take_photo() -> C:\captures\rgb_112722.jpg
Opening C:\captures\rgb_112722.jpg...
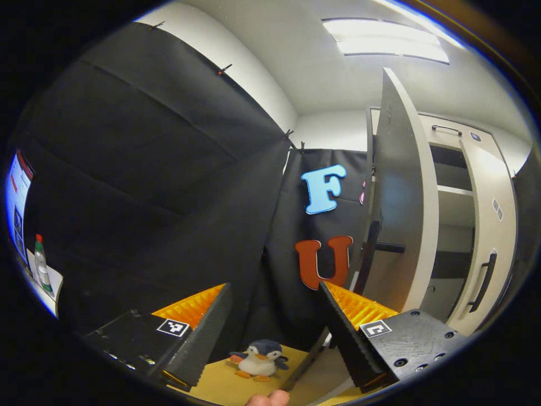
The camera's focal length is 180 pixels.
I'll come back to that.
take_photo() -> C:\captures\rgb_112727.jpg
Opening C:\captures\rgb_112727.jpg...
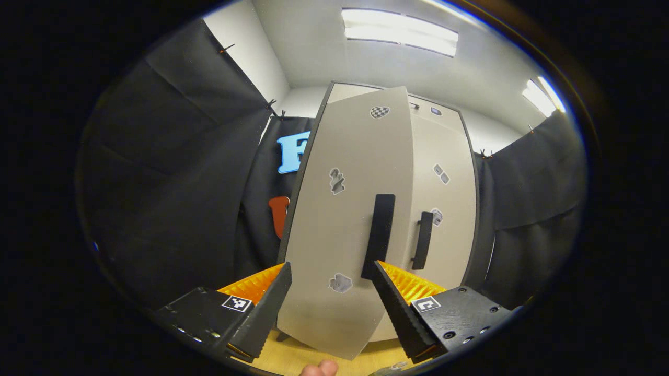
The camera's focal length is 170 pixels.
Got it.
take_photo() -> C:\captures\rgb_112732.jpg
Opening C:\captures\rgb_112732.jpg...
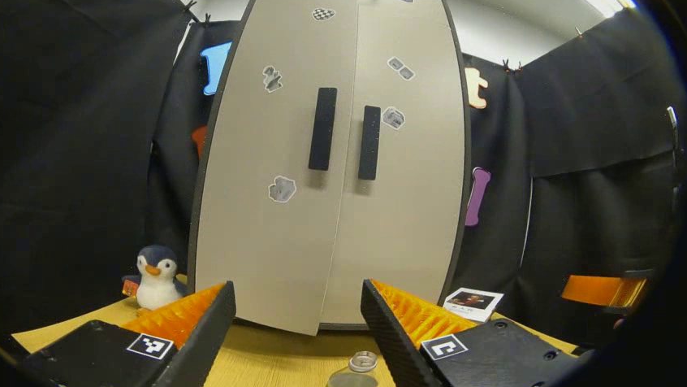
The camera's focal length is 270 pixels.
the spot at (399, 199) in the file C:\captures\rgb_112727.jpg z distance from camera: 24.7 centimeters
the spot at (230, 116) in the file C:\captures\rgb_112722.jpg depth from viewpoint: 69.5 centimeters
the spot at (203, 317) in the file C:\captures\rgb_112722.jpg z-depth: 8.2 centimeters
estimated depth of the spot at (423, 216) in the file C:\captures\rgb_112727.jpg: 25.6 centimeters
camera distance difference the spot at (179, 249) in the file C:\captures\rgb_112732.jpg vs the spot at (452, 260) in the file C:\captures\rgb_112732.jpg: 50.1 centimeters
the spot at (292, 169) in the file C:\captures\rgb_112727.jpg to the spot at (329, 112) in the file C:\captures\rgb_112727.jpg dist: 76.7 centimeters
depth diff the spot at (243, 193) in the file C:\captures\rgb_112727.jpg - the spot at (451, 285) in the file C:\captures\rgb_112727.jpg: 70.8 centimeters
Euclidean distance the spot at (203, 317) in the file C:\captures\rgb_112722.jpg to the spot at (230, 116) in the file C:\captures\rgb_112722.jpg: 80.2 centimeters
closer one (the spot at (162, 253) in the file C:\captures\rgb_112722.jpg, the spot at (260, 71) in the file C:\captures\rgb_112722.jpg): the spot at (162, 253) in the file C:\captures\rgb_112722.jpg
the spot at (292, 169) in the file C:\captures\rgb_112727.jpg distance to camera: 108.8 centimeters
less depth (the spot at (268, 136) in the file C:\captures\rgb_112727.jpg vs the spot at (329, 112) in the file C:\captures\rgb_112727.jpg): the spot at (329, 112) in the file C:\captures\rgb_112727.jpg
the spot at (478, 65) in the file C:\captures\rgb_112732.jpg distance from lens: 110.3 centimeters
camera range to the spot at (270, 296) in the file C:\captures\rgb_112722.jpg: 93.5 centimeters
